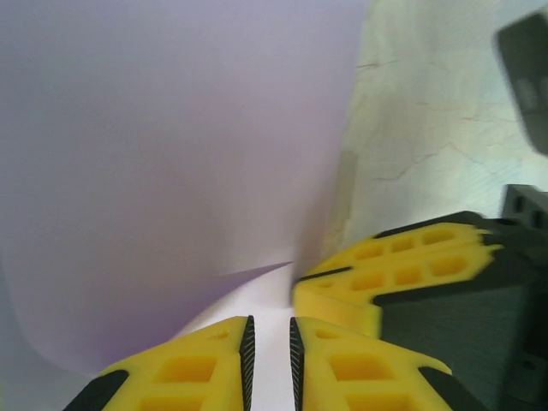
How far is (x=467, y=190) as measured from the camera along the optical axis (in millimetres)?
213

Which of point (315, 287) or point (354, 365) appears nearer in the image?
point (354, 365)

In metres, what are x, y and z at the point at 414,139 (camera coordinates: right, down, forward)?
(0.066, -0.031, 0.152)

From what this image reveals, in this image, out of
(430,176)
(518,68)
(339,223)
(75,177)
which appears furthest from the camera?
(430,176)

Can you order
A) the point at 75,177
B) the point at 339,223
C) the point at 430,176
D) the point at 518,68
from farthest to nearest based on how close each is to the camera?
the point at 430,176 → the point at 339,223 → the point at 518,68 → the point at 75,177

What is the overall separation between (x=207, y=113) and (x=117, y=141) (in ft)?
0.075

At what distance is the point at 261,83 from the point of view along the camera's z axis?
9.1cm

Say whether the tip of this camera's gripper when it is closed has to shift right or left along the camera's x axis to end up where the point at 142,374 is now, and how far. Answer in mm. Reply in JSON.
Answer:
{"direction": "left", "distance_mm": 24}

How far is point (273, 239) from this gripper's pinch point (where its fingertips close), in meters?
0.031

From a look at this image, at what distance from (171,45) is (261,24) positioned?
2.6 cm

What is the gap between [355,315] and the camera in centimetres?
9.4

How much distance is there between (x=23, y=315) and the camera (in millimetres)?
69

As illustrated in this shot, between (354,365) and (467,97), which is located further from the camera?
(467,97)

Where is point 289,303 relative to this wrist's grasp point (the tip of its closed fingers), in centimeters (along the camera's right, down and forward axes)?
(0.7, 0.1, 3.4)

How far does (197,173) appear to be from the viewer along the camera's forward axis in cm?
8.6

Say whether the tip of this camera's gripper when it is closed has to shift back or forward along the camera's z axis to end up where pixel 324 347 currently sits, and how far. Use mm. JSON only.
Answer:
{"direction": "back", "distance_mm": 22}

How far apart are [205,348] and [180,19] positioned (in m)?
0.071

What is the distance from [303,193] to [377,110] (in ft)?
0.151

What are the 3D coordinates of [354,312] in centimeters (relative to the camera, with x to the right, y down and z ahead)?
(2.4, 3.0, 9.4)

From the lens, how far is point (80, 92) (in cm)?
6.5

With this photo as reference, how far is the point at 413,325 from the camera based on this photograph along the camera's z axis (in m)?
0.088

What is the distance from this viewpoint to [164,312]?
0.301ft

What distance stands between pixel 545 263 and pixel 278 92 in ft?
0.270

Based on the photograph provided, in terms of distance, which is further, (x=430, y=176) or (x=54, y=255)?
(x=430, y=176)

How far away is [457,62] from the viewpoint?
0.158 m

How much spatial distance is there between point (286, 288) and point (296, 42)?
82 millimetres

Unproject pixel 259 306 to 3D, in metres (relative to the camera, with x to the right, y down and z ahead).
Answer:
(-0.003, 0.035, 0.116)
